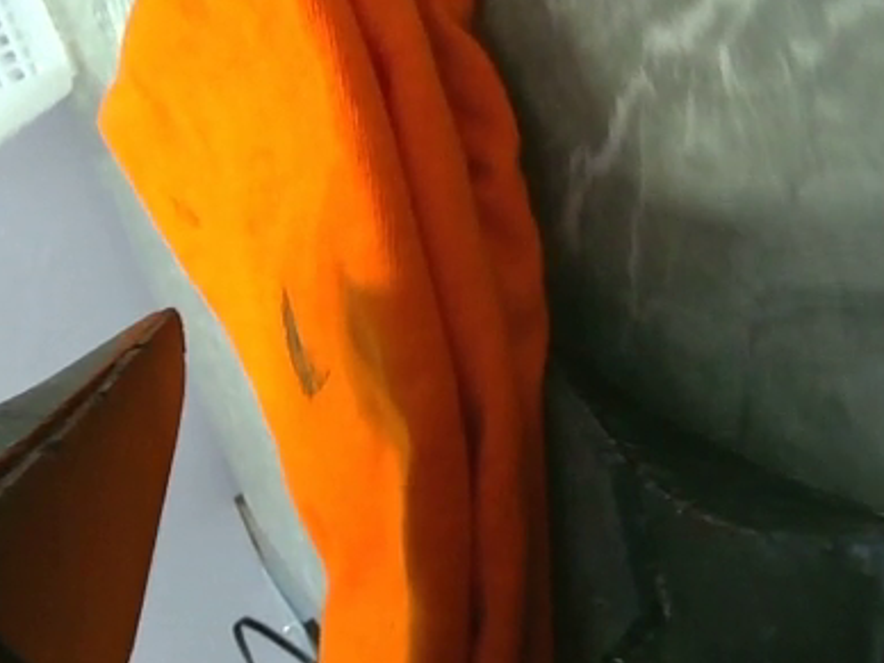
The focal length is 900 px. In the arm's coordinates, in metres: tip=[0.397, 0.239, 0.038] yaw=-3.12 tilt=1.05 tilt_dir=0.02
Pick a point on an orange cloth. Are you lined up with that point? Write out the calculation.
Orange cloth: pixel (415, 456)
Going straight down, the gripper lands at: (477, 271)
Error right in the image ≈ 0.035 m, after correcting for the viewing angle (in raw pixels, the point is left of the landing spot)
Error up in the image ≈ 0.026 m, after correcting for the viewing angle (in raw pixels, the point is below the landing spot)
Image right, in the arm's axes = (cos(yaw), sin(yaw)) = (cos(-3.12), sin(-3.12)) = (-1.000, -0.022)
Image up, in the arm's axes = (-sin(yaw), cos(yaw)) = (0.022, -1.000)
Move = error right · image right + error up · image up = 0.035 · (-1.000, -0.022) + 0.026 · (0.022, -1.000) = (-0.034, -0.027) m
Goal = tip + move = (0.397, 0.239) + (-0.034, -0.027) = (0.363, 0.212) m
Distance to move = √((-0.034)² + (-0.027)²) = 0.043 m
Lined up (within 0.02 m)? 0.043 ≥ 0.02, so no
